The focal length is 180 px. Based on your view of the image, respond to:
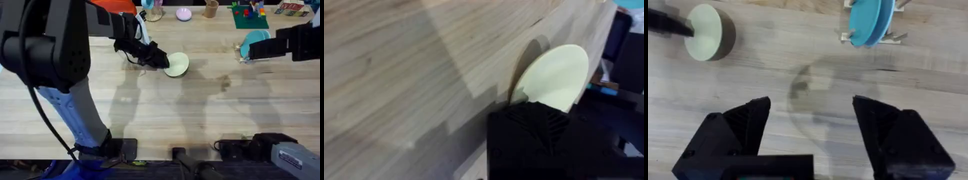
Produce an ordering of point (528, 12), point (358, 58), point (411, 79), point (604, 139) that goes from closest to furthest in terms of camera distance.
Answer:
1. point (358, 58)
2. point (411, 79)
3. point (604, 139)
4. point (528, 12)

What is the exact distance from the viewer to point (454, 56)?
11.1 cm

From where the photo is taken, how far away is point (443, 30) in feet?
0.324

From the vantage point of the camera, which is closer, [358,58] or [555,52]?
[358,58]

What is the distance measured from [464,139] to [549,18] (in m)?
0.165

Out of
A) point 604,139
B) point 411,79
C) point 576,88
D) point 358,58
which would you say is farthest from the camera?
point 576,88

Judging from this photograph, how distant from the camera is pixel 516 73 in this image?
0.565 feet

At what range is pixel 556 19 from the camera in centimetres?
22.6

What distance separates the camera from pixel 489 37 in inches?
5.23

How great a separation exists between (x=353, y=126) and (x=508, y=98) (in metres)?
0.129

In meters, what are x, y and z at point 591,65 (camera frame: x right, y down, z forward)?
(0.387, -0.093, 0.648)

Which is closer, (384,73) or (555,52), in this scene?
(384,73)

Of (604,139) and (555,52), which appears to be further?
(555,52)

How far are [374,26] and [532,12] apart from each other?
14.4cm

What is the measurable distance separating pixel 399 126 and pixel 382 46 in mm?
42

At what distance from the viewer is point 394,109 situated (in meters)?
0.090

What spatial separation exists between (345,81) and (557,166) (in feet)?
0.373

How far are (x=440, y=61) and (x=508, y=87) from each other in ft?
0.283

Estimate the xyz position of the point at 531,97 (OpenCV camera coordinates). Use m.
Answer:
(0.052, 0.006, 0.196)

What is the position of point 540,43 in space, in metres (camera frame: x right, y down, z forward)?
(0.068, -0.056, 0.211)

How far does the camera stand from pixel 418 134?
0.108 m

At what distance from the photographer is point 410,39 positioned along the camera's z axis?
0.281 feet

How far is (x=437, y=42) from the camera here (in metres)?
0.098
